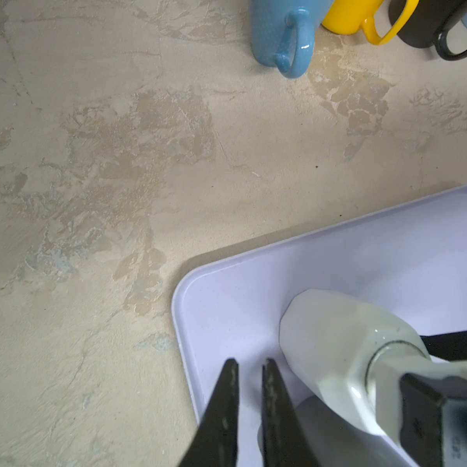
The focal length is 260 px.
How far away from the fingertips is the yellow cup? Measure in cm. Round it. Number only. 34
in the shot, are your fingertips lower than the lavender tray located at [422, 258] yes
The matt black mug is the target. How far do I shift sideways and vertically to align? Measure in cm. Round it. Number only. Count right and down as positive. [+21, -15]
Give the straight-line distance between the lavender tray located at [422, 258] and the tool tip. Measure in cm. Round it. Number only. 27
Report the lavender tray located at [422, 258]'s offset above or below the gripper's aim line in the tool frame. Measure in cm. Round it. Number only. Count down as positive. +7
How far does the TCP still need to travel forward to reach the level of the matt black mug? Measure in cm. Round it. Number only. 31
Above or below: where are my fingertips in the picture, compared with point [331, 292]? below
